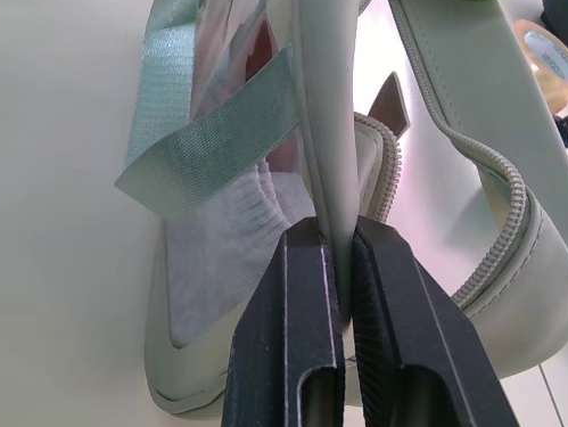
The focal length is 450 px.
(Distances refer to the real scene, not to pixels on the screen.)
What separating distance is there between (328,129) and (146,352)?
5.23 inches

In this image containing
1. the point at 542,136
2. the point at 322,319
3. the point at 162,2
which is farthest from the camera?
the point at 162,2

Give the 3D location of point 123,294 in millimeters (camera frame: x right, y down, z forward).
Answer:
(-68, 34, 190)

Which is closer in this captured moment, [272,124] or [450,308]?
[450,308]

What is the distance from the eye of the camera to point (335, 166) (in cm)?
8.5

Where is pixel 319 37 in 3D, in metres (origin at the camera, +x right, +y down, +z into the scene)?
(0.007, -0.035, 0.089)

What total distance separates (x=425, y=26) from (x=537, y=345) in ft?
0.317

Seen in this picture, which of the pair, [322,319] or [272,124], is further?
[272,124]

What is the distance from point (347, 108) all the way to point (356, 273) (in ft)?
0.108

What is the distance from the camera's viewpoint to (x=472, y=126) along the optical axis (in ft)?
0.409

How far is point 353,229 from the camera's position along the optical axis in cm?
8.4

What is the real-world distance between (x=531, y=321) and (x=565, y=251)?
0.018 meters

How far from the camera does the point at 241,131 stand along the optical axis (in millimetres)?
104

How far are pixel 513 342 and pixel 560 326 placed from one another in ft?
0.041

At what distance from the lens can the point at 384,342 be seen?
62mm

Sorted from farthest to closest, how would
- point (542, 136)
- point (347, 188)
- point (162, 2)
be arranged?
point (162, 2), point (542, 136), point (347, 188)

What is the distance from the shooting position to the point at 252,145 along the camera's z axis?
10.4 centimetres

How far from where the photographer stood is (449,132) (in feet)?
0.399

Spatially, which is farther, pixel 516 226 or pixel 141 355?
pixel 141 355

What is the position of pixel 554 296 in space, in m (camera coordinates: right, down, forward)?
(0.057, 0.018, 0.094)

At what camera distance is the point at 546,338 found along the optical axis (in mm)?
98

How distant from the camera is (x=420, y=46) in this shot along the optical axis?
137 mm
